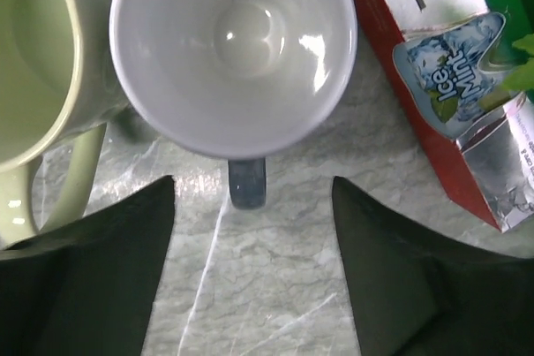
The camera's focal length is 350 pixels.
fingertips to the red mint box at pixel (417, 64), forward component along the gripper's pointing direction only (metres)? 0.036 metres
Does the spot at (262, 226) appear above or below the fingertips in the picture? Below
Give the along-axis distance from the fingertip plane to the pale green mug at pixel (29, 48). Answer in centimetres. 6.7 centimetres
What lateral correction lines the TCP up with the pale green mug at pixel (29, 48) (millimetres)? 116 millimetres to the left
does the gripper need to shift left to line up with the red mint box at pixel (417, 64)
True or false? False
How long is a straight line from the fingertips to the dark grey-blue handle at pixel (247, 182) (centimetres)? 2.3 centimetres
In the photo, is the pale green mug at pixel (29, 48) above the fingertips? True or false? True
